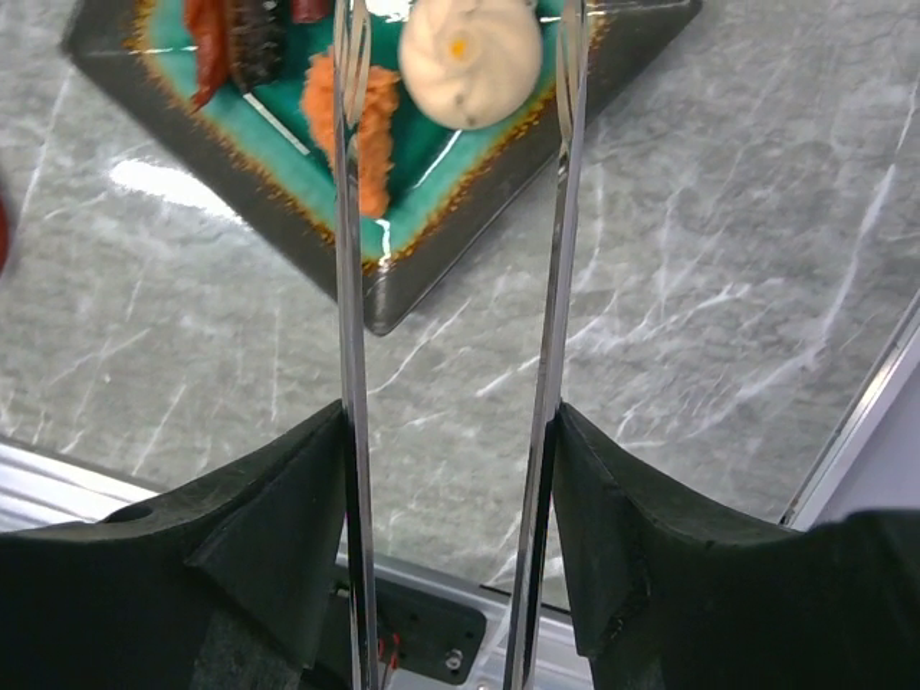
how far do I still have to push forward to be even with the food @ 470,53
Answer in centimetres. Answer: approximately 14.3 centimetres
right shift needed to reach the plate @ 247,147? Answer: no
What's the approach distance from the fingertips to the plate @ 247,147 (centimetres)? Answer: approximately 16.6 centimetres
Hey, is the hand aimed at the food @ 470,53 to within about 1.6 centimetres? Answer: no
